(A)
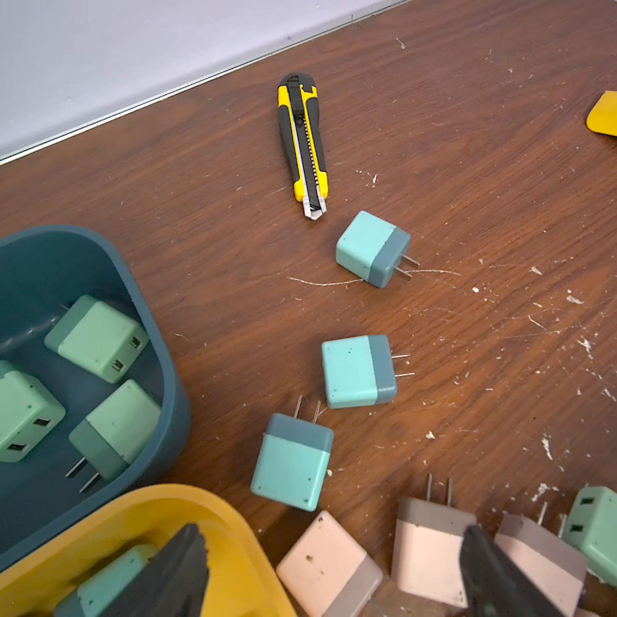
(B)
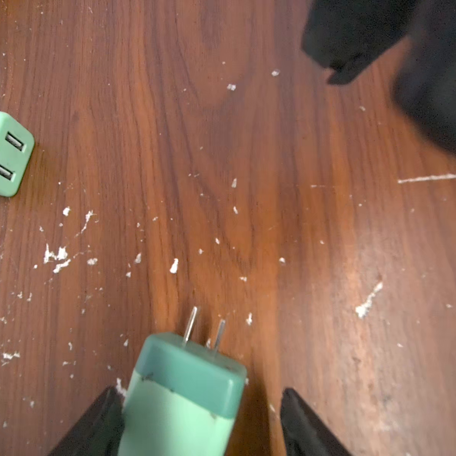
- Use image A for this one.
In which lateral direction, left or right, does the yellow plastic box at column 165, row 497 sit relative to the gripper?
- Left
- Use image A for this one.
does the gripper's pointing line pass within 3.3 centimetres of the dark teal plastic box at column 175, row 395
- No
